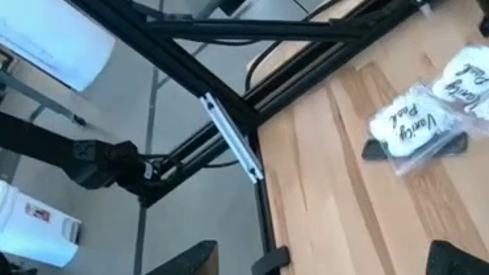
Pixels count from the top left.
L/R offset to the bagged nail clipper near (473, 86) from the tips (cm)? Leave out the unit. Count left as positive.

-19.1

Estimate how much forward motion is left before the fingertips draw even with the bagged nail clipper near (473, 86). Measure in cm. Leave out the unit.

36.2

